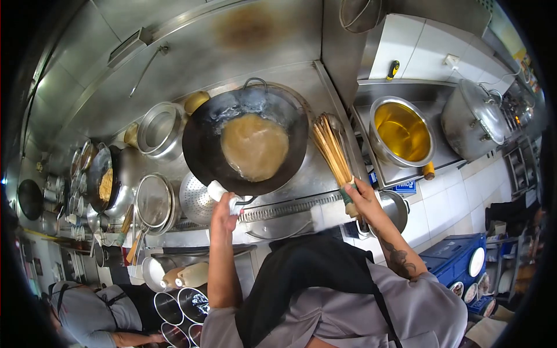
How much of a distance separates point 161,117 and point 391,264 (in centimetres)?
127.3

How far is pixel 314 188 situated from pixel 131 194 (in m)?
1.10

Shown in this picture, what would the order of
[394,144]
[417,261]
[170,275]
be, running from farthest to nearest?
1. [394,144]
2. [170,275]
3. [417,261]

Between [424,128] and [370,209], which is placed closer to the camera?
[370,209]

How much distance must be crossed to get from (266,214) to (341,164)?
1.452ft

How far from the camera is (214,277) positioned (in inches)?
14.28

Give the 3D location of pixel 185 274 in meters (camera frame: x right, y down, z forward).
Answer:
(-0.339, 0.380, 0.505)

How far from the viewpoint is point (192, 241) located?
724 millimetres

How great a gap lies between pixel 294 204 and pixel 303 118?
366mm

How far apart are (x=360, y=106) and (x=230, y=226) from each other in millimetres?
704

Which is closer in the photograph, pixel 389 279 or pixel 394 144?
pixel 389 279

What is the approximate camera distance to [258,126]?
0.72 metres

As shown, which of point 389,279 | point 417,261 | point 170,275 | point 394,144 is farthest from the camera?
point 394,144

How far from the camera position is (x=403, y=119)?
53.5cm

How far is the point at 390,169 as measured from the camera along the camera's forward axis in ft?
2.02

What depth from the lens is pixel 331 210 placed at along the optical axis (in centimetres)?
63.5

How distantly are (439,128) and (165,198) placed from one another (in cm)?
142.6

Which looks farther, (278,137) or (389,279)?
(278,137)

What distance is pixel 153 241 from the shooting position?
701 millimetres

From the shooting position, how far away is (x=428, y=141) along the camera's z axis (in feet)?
1.68

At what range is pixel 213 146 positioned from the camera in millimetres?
643

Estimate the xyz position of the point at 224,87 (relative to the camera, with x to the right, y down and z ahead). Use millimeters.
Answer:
(-334, -505, 984)

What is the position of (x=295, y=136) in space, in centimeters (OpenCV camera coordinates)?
(6.0, -12.5, 65.2)
